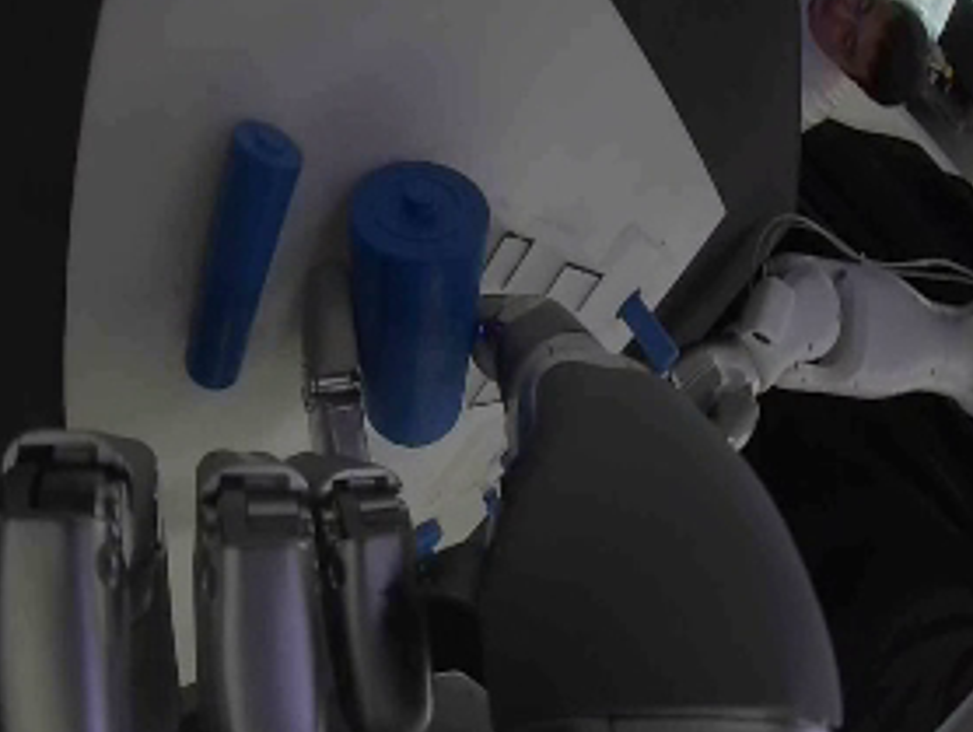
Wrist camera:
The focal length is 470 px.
Say the depth of the thick blue cylinder. Reply in plain English. I'd estimate 10.3 cm.
how long the thinner blue rod in real life
Reply in plain English. 5.1 cm.
